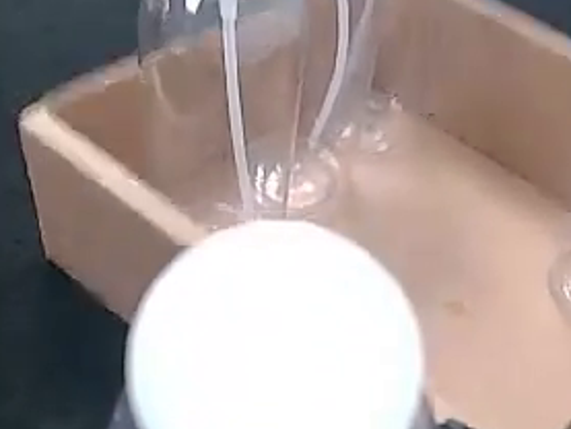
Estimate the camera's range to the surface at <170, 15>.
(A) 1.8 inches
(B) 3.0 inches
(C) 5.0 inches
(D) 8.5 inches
(D) 8.5 inches
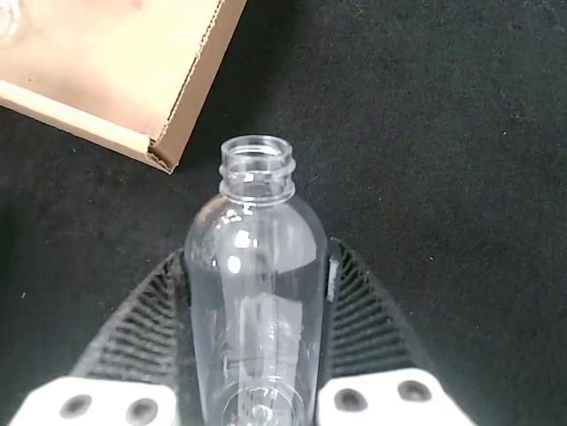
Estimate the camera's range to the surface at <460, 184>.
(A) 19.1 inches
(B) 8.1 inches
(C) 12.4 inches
(B) 8.1 inches
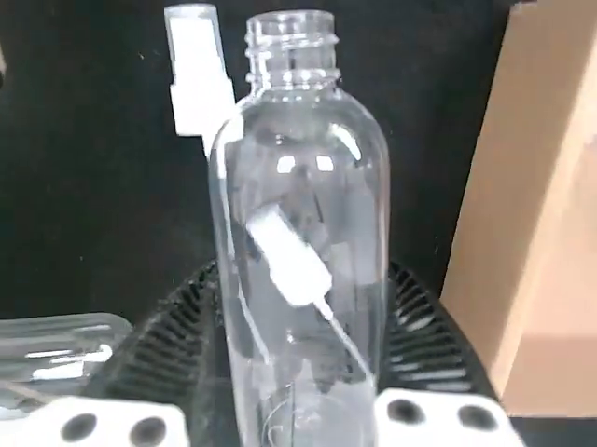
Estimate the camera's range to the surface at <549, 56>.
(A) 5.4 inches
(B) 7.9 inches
(A) 5.4 inches
